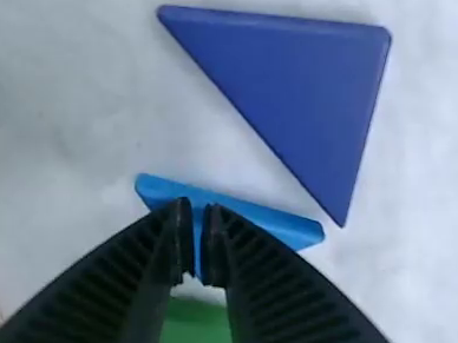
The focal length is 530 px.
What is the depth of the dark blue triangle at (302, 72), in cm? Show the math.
Actual size ≈ 2.9 cm
Opposite edges: (247, 120), (358, 24)
Size in pixels = sqrt((358 - 247)^2 + (120 - 24)^2) = 147 px
Depth = focal length * actual size / size in pixels = 530 * 2.9 / 147 = 10.5 cm
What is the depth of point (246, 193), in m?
0.13
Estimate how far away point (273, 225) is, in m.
0.13
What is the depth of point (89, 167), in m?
0.13
